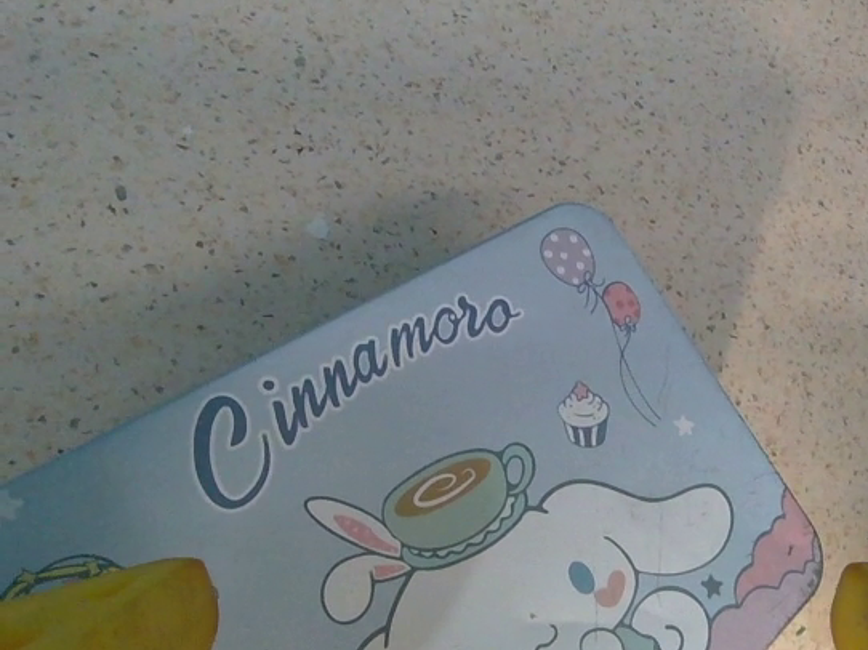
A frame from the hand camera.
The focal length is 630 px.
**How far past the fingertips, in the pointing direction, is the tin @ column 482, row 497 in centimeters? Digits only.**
4.7

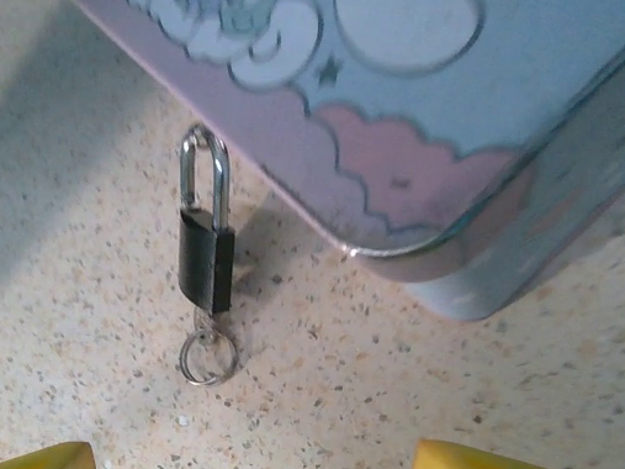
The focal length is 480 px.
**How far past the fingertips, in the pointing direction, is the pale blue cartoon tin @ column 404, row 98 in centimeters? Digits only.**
1.8

